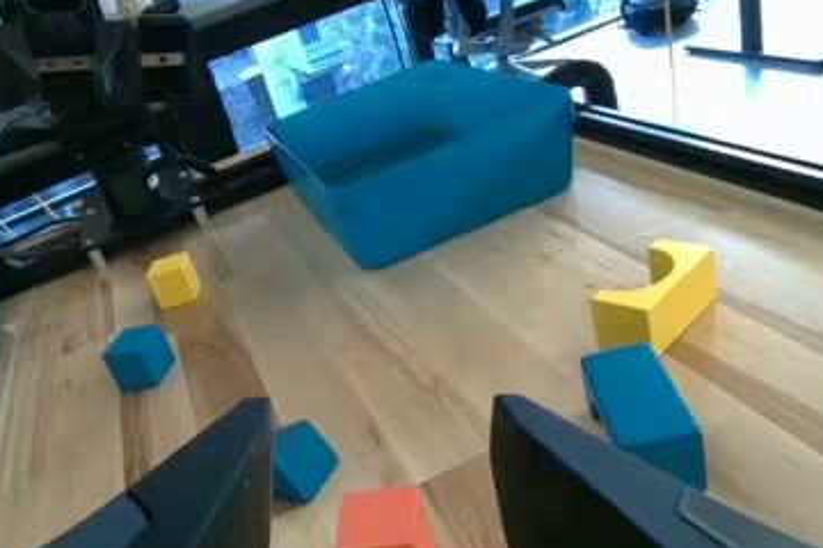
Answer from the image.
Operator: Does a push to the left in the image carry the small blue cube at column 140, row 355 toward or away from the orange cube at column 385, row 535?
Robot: Away from.
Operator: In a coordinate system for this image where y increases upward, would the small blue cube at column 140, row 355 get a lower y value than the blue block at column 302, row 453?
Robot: No.
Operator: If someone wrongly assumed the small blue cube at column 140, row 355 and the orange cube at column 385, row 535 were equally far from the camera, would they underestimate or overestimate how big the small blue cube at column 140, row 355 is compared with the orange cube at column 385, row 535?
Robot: Underestimate.
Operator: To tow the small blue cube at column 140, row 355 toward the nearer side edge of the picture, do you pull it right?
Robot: No.
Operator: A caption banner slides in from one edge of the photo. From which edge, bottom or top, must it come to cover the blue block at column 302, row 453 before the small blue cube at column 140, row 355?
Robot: Bottom.
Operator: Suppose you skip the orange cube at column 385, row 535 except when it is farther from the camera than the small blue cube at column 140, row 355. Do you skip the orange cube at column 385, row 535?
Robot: Yes.
